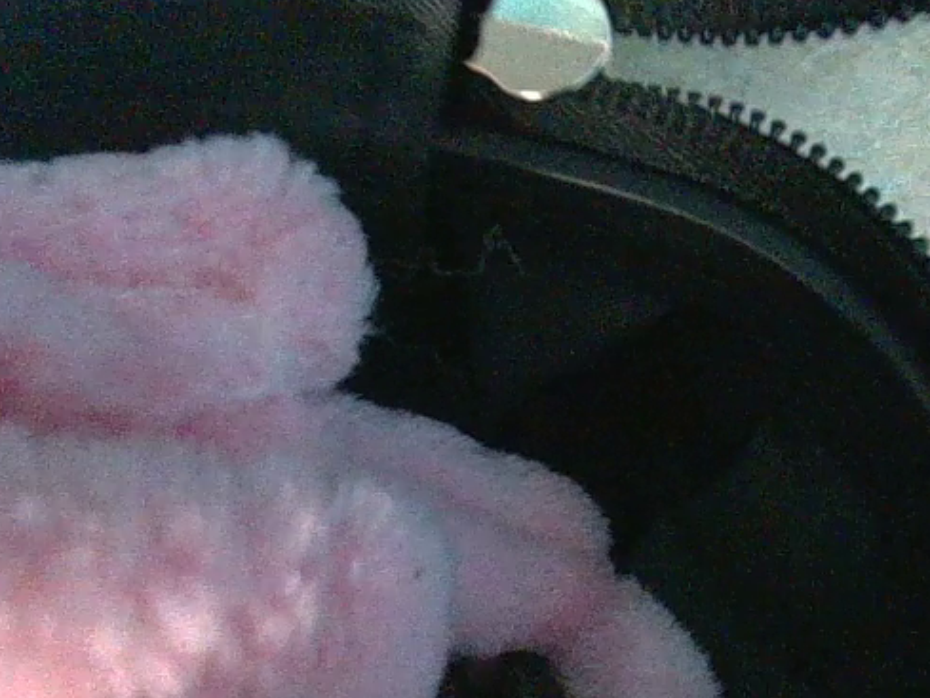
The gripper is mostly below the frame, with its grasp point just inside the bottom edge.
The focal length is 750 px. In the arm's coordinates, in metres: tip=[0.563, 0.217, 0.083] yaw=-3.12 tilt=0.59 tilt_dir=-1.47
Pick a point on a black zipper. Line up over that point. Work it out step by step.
Black zipper: pixel (729, 12)
Spot straight below the gripper: (481, 688)
Error right in the image ≈ 0.054 m
Error up in the image ≈ 0.136 m
Image right, in the arm's axes = (cos(yaw), sin(yaw)) = (cos(-3.12), sin(-3.12)) = (-1.000, -0.022)
Image up, in the arm's axes = (-sin(yaw), cos(yaw)) = (0.022, -1.000)
Move = error right × image right + error up × image up = 0.054 × (-1.000, -0.022) + 0.136 × (0.022, -1.000) = (-0.051, -0.137) m
New position = tip + move = (0.563, 0.217) + (-0.051, -0.137) = (0.512, 0.080) m
Distance to move = √((-0.051)² + (-0.137)²) = 0.146 m
Lined up to begin with (within 0.02 m)? 0.146 ≥ 0.02, so no
